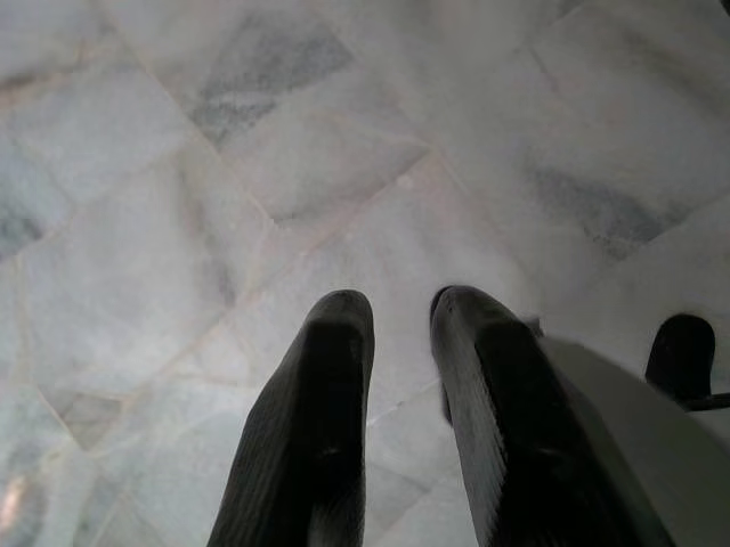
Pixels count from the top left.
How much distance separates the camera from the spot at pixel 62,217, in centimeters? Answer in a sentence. It's roughly 72.7 centimeters from the lens.
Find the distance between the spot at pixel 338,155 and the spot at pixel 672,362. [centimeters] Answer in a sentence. I'd say 53.5 centimeters.
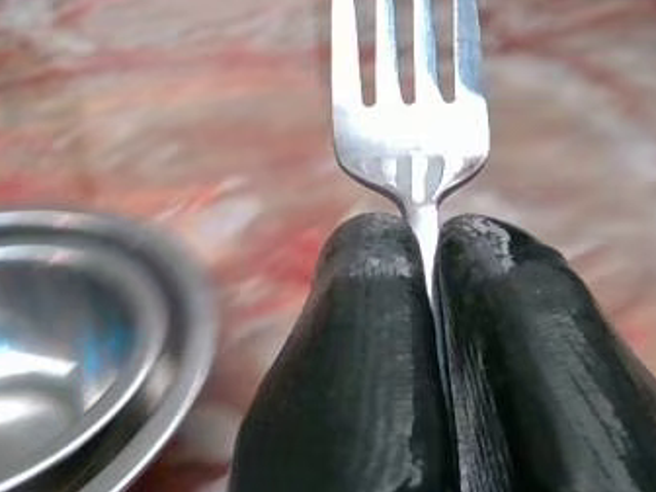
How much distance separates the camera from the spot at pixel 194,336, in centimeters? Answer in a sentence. It's roughly 21.1 centimeters from the lens.
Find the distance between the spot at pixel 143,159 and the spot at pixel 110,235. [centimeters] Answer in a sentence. I'd say 17.5 centimeters.
